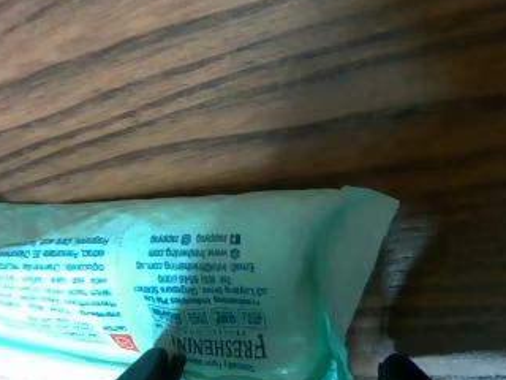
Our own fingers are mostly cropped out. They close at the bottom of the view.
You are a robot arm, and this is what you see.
Prompt: If I'm looking through this camera, how far away is the pale green printed packet at (43, 288), in cm? No need to be exact.
Response: 10 cm.

Prompt: Calculate the gripper-frame translation, excluding approach, that aligns the gripper with the pale green printed packet at (43, 288). Measure in cm. No need to be exact.
Response: Left by 5 cm, up by 1 cm.

